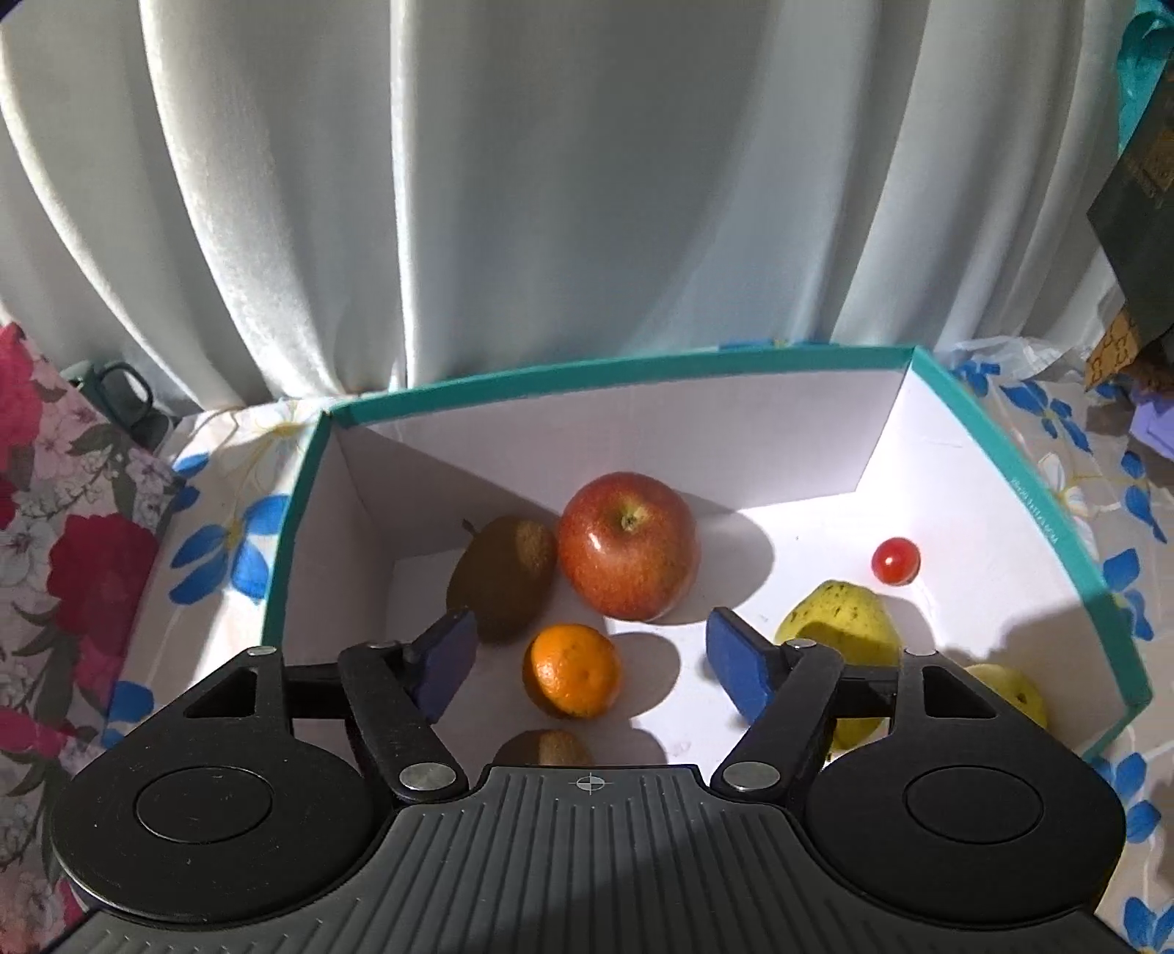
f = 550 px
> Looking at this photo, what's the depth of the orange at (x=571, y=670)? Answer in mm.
About 206 mm.
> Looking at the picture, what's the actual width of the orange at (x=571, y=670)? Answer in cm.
roughly 3.9 cm
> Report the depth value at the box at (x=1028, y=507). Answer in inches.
Depth: 6.9 in.
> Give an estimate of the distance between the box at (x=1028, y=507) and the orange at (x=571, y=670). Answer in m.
roughly 0.203 m
